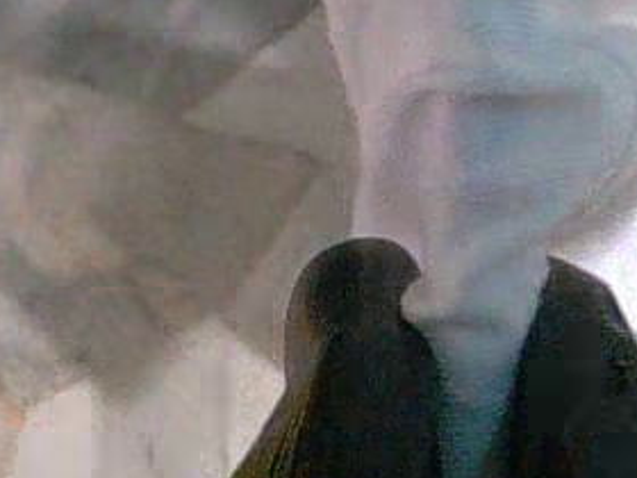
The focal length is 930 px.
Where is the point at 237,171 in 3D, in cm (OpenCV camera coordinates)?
(-7.2, -6.2, 85.4)

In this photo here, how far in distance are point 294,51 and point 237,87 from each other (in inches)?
2.49

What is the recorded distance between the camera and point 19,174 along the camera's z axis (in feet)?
2.968

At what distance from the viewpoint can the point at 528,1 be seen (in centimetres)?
8.8

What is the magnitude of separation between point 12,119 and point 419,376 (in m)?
0.911

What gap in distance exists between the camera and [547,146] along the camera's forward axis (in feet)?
0.257

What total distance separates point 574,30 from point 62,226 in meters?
0.837

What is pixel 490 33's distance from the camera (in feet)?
0.278

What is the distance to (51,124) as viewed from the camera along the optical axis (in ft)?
2.980

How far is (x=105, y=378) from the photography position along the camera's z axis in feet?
2.753

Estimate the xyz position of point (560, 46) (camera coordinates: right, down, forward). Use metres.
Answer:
(0.022, -0.018, 0.084)

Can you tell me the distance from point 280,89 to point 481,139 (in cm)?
79.6

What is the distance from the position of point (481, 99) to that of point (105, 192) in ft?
2.710

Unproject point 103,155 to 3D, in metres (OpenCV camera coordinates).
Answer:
(-0.201, -0.078, 0.888)

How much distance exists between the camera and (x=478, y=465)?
7.2 cm

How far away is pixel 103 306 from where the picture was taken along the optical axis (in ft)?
2.802

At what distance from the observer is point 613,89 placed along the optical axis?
0.264 feet

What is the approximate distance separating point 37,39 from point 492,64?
916 millimetres
